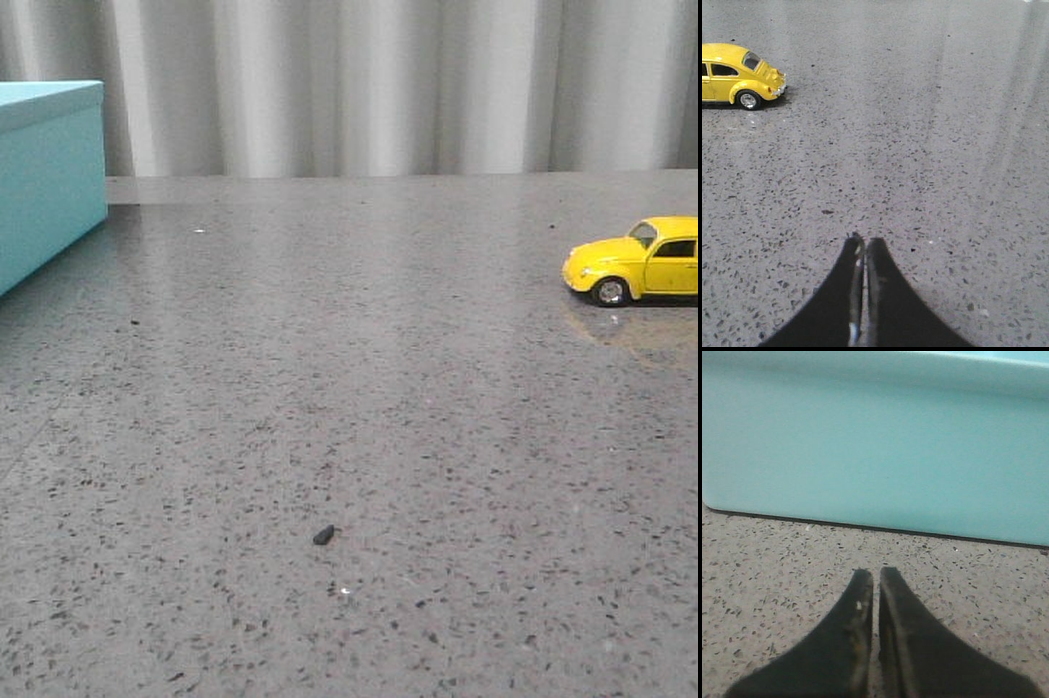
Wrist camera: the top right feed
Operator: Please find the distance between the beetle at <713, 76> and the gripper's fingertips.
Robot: approx 21.6 centimetres
